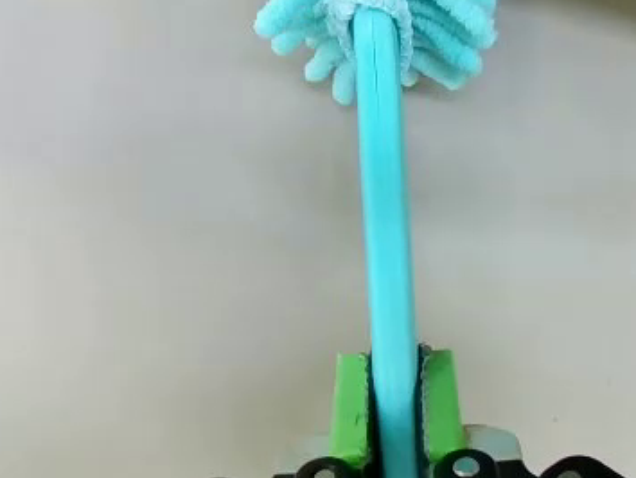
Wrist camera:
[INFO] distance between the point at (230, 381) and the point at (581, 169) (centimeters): 15
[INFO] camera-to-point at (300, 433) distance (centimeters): 24
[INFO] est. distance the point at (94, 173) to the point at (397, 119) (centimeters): 15
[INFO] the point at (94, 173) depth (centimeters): 25
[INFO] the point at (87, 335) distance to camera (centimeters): 25
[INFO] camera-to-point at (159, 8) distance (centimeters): 24
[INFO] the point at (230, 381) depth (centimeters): 24
